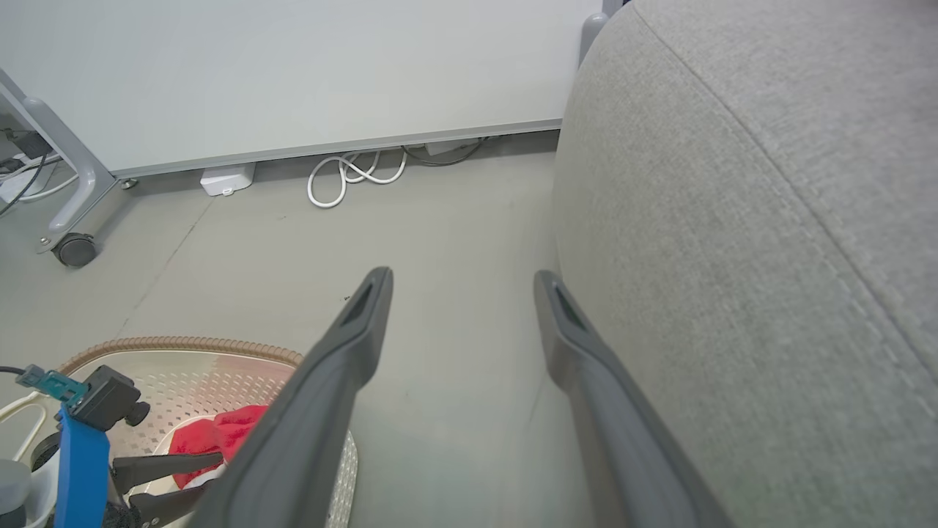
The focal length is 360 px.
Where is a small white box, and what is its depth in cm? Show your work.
Location: (228, 180)
Endpoints: (200, 183), (252, 177)
Apparent size = sqrt((252 - 200)^2 + (183 - 177)^2) = 52 px
True size: about 9.9 cm
Depth = focal length * true size / apparent size = 360 * 9.9 / 52 = 68.5 cm
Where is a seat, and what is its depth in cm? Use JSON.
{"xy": [769, 221], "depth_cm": 11.8}
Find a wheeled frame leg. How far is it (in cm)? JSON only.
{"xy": [74, 250], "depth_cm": 61.1}
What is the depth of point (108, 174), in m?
0.690
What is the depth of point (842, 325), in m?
0.092
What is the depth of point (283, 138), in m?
0.650
